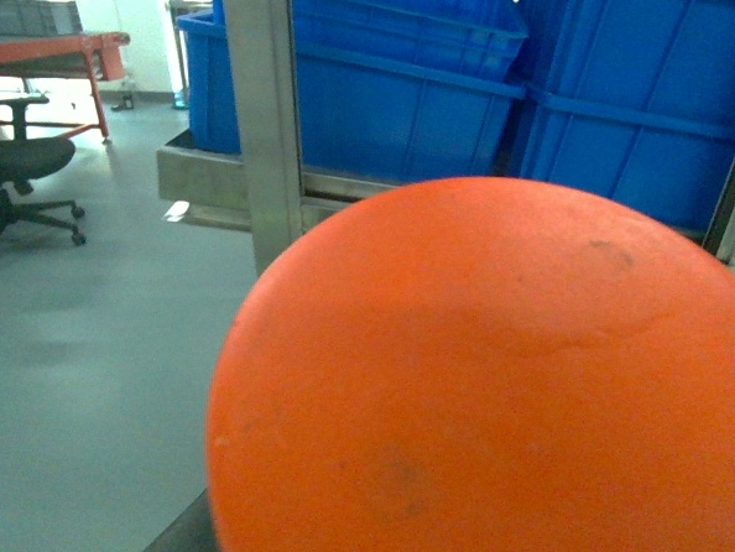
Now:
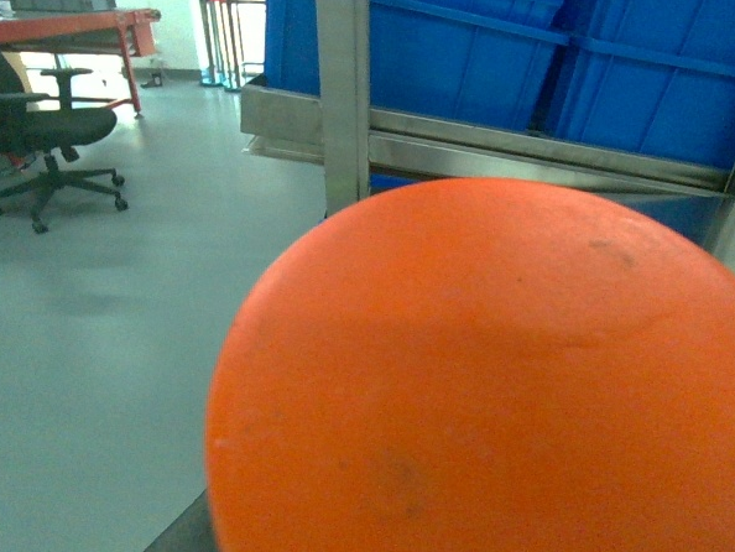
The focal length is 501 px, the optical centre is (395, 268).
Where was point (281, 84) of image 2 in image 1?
[207, 142]
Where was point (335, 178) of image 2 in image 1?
[265, 250]
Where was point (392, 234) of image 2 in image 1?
moved
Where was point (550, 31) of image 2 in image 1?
[504, 84]
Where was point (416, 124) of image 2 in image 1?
[357, 188]
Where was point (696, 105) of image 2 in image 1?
[665, 164]
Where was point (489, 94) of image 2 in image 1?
[441, 151]
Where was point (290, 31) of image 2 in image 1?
[214, 86]
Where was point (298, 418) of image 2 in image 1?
on the gripper
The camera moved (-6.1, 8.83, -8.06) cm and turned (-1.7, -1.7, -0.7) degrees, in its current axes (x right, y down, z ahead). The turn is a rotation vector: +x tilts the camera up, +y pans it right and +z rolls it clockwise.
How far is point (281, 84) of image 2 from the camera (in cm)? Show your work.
Same point in image 1: (207, 142)
Lens distortion: small
Corrected for the turn = (207, 142) rotated by (1.7, 1.7, 0.7) degrees = (224, 125)
Parallax in x = 224 − 281 = -57 px
Pixels from centre = 224 − 395 = -171 px
Depth = (focal length × move right − pixels from centre × move ahead) ÷ parallax = (501 × (-6.1) − (-171) × (-8.06)) ÷ (-57) = (-3056.1 − 1378.26) ÷ (-57) = -4434.36 ÷ (-57) = 77.8 cm
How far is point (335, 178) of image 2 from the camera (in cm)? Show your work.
Same point in image 1: (265, 250)
Lens distortion: small
Corrected for the turn = (265, 250) rotated by (1.7, 1.7, 0.7) degrees = (281, 234)
Parallax in y = 234 − 178 = 56 px
Pixels from centre = 234 − 268 = -34 px
Depth = (focal length × move down − pixels from centre × move ahead) ÷ parallax = (501 × 8.83 − (-34) × (-8.06)) ÷ 56 = (4423.83 − 274.04) ÷ 56 = 4149.79 ÷ 56 = 74.1 cm
